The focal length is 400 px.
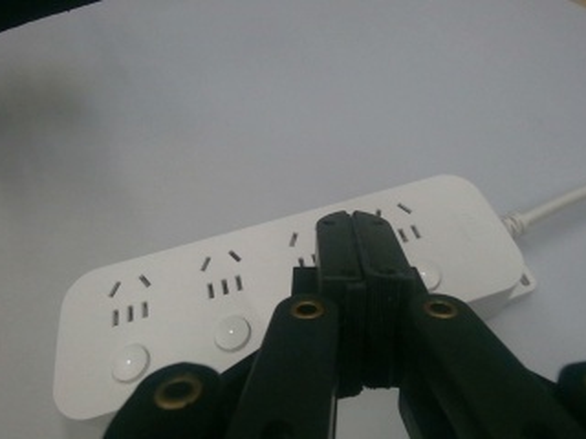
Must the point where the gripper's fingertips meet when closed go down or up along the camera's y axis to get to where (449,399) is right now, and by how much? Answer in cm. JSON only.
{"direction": "down", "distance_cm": 1.9}

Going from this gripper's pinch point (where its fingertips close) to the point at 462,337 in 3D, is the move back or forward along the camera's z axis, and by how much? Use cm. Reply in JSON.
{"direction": "back", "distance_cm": 4.8}

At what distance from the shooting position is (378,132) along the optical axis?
0.270 meters

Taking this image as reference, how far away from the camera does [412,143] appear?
0.855 feet

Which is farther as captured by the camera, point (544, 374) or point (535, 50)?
point (535, 50)

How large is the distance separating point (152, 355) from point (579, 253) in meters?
0.216

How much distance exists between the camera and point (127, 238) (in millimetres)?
240

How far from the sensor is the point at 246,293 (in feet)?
0.579

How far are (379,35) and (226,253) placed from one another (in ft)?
0.820

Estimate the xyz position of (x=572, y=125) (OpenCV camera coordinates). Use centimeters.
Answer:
(18.5, -6.2, 25.5)

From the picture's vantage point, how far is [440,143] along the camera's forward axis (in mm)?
258

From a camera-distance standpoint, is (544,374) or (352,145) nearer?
(544,374)

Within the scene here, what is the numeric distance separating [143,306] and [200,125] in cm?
15.5

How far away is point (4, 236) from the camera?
0.820 feet

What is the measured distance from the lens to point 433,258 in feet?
0.576

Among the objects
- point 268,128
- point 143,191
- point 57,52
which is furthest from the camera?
point 57,52

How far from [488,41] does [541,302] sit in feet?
0.747

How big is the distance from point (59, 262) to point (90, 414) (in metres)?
0.111

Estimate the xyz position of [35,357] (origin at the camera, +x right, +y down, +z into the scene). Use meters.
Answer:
(-0.129, 0.069, 0.203)

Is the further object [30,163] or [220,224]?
[30,163]

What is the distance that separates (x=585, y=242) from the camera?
207 millimetres

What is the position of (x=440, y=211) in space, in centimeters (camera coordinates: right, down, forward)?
(7.1, -0.4, 18.9)

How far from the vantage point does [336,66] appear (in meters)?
0.316

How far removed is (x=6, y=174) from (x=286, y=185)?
0.648ft

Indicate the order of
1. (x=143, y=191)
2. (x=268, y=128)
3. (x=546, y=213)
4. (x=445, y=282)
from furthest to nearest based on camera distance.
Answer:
(x=268, y=128), (x=143, y=191), (x=546, y=213), (x=445, y=282)

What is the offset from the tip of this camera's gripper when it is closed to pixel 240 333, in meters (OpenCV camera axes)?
(-0.034, 0.041, 0.052)

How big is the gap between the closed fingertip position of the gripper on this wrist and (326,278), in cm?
3.3
